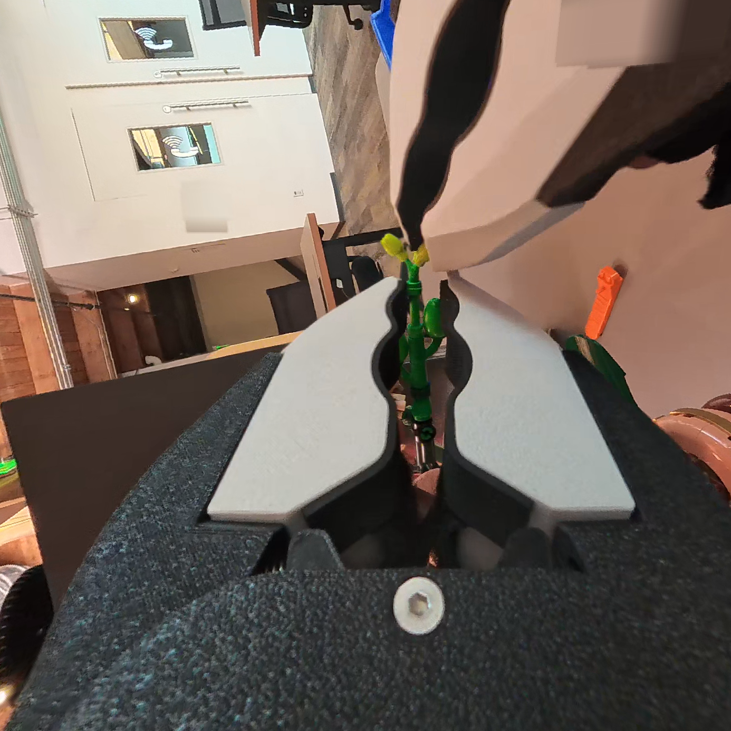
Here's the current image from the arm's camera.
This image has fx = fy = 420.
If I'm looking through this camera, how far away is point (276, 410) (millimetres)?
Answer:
86
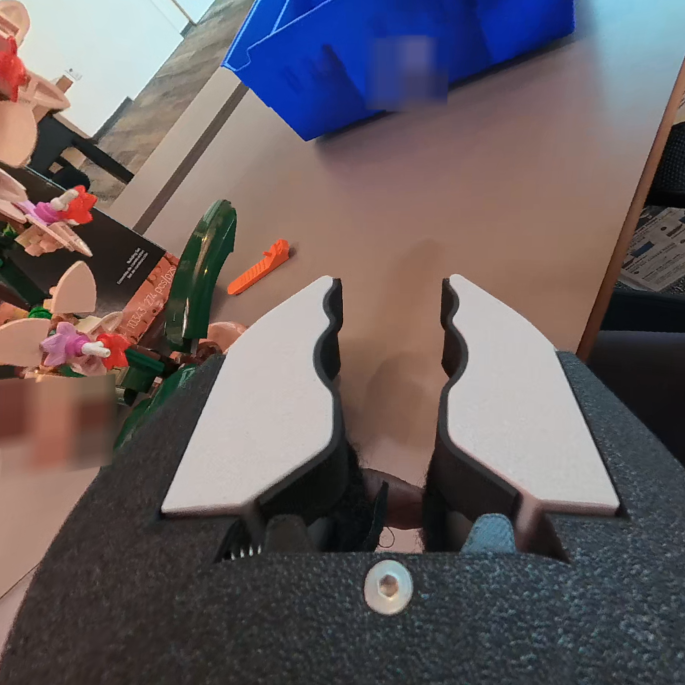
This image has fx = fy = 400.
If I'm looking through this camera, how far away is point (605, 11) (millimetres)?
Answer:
264
